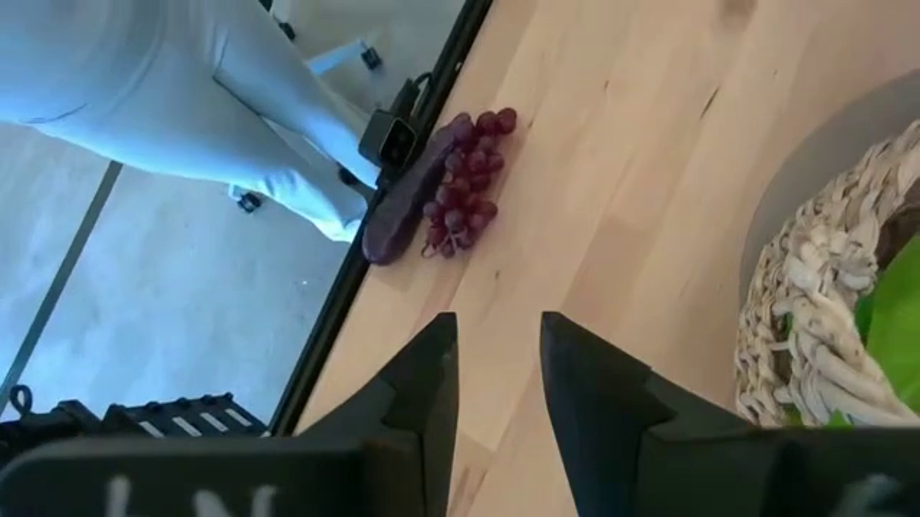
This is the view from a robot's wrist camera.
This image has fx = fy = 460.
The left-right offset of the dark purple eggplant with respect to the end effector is 2.3 in to the left.
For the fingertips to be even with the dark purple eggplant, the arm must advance 12.9 in.
